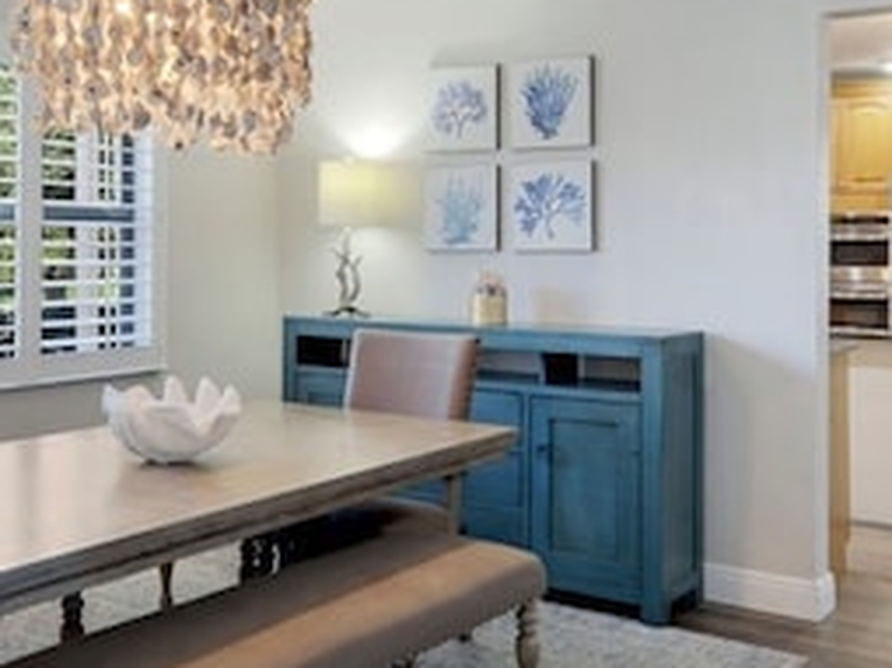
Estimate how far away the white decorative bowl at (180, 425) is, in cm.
282.0
